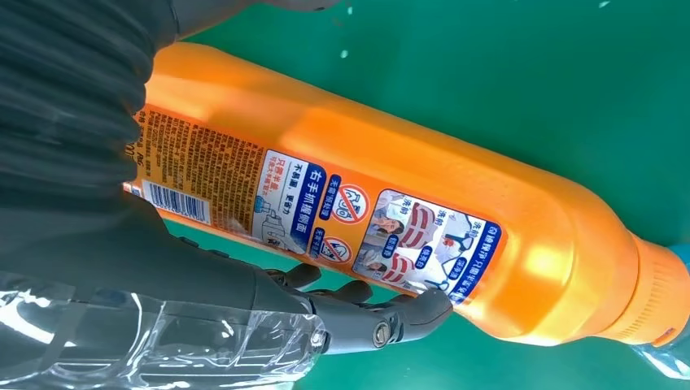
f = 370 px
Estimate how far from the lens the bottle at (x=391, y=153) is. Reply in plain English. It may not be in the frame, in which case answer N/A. Estimated at 14.7 cm.
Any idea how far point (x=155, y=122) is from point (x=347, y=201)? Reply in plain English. Roughly 8.5 cm.
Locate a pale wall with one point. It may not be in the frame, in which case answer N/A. N/A
